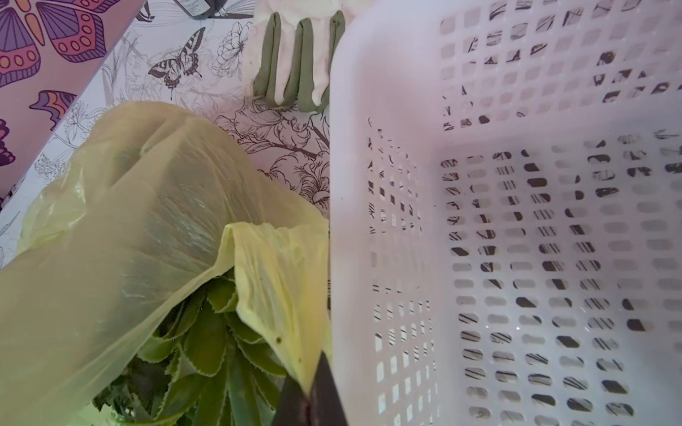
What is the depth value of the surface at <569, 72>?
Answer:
The depth is 17.4 cm.
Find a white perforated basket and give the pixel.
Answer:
<537, 215>
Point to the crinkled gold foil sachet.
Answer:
There isn't a crinkled gold foil sachet in this view.
